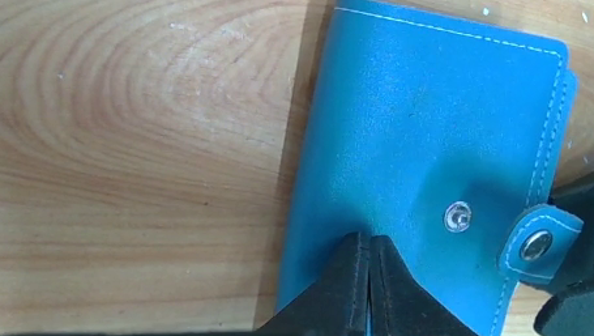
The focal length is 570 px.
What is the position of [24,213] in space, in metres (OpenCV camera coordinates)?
(-0.053, 0.009, 0.119)

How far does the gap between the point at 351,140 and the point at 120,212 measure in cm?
5.4

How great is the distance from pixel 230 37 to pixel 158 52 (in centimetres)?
1.6

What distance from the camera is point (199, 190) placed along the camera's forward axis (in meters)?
0.135

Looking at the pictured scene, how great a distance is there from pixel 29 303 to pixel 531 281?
0.426ft

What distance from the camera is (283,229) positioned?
0.487 ft

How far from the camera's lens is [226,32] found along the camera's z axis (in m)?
0.128

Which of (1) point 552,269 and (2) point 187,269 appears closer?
(2) point 187,269

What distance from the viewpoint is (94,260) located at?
12.8 cm

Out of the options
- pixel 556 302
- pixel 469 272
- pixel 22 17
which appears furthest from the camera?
pixel 469 272

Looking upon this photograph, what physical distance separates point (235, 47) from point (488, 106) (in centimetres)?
6.7

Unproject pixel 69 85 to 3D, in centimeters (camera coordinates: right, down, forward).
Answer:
(-4.4, -1.6, 11.7)

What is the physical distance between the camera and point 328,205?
140mm

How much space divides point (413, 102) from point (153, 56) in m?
0.061

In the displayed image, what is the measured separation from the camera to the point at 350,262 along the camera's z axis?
11.8 centimetres

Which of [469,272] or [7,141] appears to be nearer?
[7,141]

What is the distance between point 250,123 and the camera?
13.6cm

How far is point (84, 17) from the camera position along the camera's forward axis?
11.5 centimetres

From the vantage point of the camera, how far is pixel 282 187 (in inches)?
5.71

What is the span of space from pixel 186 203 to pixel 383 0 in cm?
7.1

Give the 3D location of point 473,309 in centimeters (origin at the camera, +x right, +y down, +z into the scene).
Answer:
(5.2, 4.2, 16.2)

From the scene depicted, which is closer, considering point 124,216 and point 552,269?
point 124,216

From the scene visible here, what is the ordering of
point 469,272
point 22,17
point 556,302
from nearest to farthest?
point 22,17 < point 556,302 < point 469,272
